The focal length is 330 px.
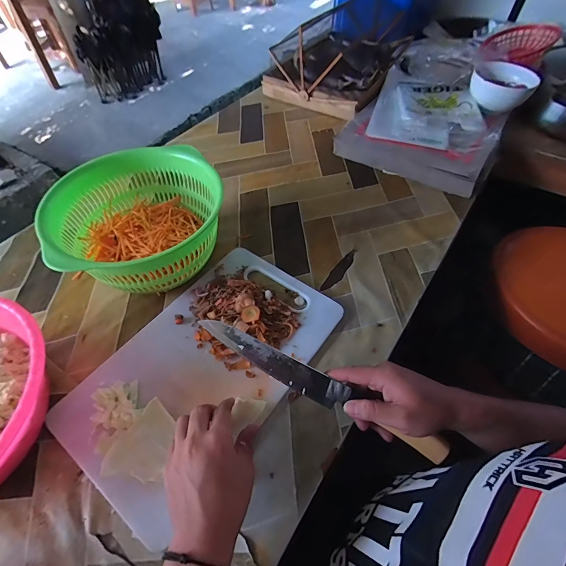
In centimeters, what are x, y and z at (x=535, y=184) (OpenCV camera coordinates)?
(55.1, -21.6, 71.3)

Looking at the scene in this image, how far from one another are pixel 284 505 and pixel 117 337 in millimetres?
289

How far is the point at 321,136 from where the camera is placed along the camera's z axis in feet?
2.311

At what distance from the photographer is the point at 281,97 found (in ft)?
2.626

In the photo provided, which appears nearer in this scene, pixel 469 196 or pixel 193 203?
pixel 193 203

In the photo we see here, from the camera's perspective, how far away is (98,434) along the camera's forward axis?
351 mm

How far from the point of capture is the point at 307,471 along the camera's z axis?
1.109 ft

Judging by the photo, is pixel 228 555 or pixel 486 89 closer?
pixel 228 555

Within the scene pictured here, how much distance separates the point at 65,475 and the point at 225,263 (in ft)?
1.024

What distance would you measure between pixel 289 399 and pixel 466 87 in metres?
0.748

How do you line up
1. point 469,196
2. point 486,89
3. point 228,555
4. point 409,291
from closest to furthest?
point 228,555, point 409,291, point 469,196, point 486,89

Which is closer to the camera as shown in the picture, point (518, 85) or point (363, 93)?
point (518, 85)

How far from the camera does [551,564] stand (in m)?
0.165

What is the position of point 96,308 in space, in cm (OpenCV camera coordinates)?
(-26.1, 3.5, 45.6)

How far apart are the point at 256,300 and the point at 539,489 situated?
32.5 centimetres

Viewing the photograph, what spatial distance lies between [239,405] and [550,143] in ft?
2.675

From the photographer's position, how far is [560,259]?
629 mm

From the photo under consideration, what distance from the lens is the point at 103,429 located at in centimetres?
35.3

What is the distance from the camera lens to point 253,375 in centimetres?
39.1

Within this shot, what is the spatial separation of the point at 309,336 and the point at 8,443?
31.4cm

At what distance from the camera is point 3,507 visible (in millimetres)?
320

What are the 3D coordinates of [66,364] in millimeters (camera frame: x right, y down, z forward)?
(-270, 101, 407)

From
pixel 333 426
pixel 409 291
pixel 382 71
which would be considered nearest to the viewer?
pixel 333 426
